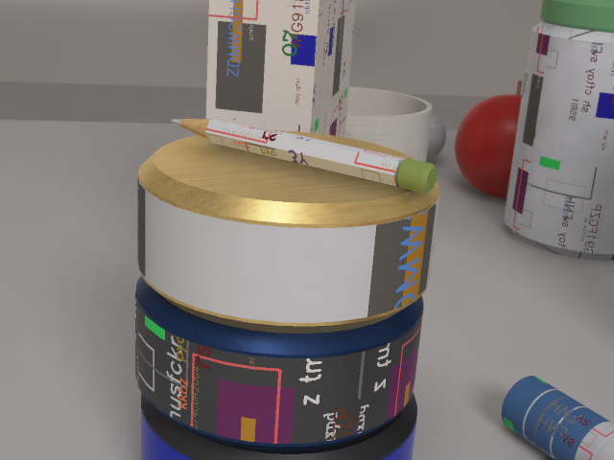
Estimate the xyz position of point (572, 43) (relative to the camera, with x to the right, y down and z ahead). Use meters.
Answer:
(0.141, -0.099, 0.459)

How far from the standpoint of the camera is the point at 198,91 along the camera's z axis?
4.716m

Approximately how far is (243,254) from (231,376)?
0.034m

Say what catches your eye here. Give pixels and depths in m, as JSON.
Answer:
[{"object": "can", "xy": [280, 239], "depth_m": 0.207}]

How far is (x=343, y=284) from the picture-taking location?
21.4 centimetres

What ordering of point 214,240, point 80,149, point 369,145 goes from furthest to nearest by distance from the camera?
point 80,149
point 369,145
point 214,240

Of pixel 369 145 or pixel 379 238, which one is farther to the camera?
pixel 369 145

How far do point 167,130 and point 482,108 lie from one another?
0.903 ft

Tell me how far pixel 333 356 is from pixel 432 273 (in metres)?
0.243

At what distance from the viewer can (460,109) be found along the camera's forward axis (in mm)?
4713

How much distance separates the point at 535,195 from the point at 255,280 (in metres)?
0.318

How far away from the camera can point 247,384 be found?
0.725 feet

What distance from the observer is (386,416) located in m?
0.239

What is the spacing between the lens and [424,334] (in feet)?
1.264

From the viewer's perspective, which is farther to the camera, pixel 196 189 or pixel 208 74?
pixel 208 74

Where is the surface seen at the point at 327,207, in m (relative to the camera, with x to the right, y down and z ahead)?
(0.005, -0.005, 0.209)

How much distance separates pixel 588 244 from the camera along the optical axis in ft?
1.588

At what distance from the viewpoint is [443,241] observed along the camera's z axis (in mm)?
505
